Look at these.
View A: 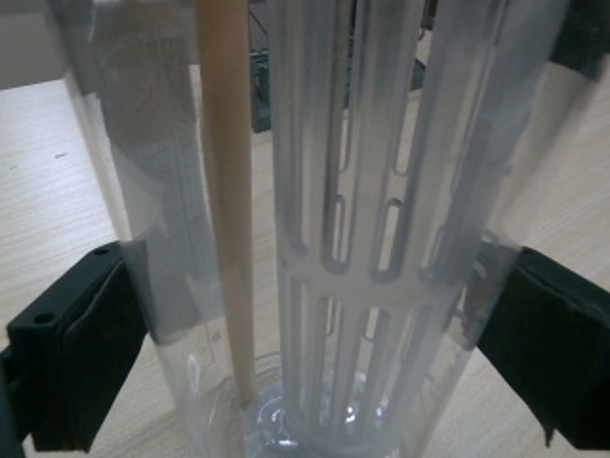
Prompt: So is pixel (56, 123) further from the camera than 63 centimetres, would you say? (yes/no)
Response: No

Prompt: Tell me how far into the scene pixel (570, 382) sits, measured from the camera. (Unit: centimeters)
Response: 7.3 centimetres

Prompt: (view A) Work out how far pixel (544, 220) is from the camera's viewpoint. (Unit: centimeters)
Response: 25.4 centimetres

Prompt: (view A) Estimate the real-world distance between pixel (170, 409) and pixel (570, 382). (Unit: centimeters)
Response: 12.6 centimetres

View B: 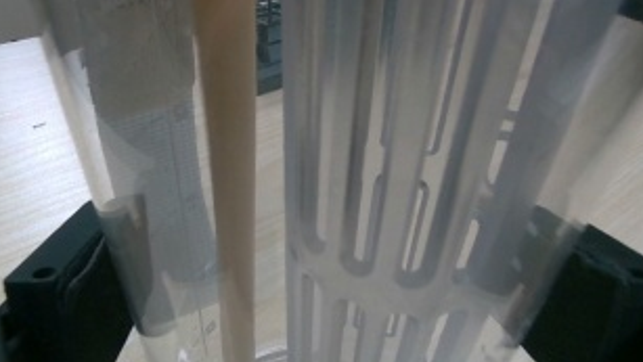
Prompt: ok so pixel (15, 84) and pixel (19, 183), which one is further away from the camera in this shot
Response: Pixel (15, 84)

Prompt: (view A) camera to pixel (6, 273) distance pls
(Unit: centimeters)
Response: 19.9 centimetres

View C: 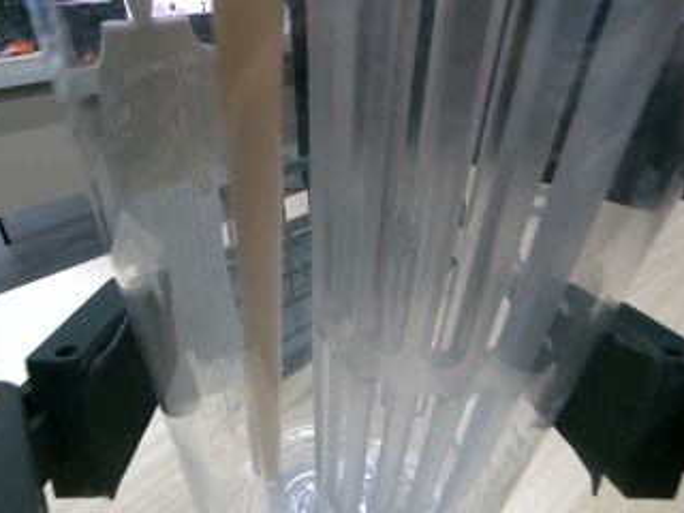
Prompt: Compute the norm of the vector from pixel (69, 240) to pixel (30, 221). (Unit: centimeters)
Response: 35.8 centimetres

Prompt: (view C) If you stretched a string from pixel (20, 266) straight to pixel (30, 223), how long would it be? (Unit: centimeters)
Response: 41.5 centimetres

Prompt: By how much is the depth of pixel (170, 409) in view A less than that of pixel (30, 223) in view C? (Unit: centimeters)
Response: 188.6 centimetres

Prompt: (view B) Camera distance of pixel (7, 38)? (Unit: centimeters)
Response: 136.1 centimetres

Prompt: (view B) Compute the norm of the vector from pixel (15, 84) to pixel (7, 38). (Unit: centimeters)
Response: 132.3 centimetres

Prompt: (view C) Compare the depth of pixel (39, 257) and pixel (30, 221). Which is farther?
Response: Pixel (30, 221)

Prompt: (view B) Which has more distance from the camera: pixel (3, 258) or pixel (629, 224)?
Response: Pixel (629, 224)

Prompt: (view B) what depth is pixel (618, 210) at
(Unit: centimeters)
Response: 24.3 centimetres

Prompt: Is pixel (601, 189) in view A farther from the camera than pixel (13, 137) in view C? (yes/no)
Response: No

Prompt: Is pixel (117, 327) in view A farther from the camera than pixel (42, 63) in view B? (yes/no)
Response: No

